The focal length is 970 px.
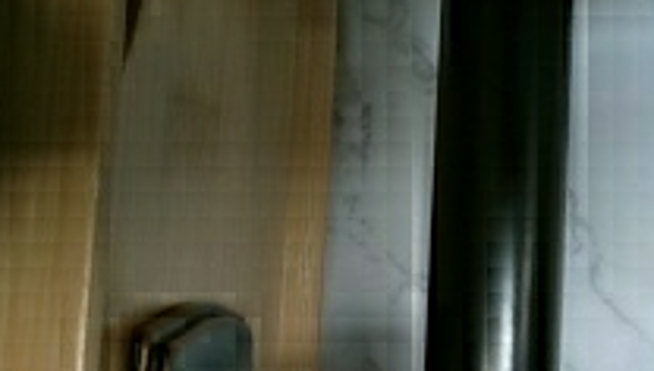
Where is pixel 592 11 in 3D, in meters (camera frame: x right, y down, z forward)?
(0.062, -0.041, 0.222)

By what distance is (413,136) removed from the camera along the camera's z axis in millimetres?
229

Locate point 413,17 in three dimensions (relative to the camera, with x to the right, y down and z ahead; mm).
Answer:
(21, -41, 232)

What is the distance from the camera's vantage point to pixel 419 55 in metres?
0.231

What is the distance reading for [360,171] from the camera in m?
0.231

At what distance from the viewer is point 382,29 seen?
0.232 metres

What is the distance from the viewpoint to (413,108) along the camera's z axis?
230 mm

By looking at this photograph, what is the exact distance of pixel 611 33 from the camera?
22.0 cm

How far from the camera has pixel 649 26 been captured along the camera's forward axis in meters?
0.218

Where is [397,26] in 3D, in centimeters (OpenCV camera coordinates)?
(1.7, -3.8, 23.2)

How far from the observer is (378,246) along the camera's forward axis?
0.229m

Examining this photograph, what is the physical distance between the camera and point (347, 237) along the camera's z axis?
0.231 metres
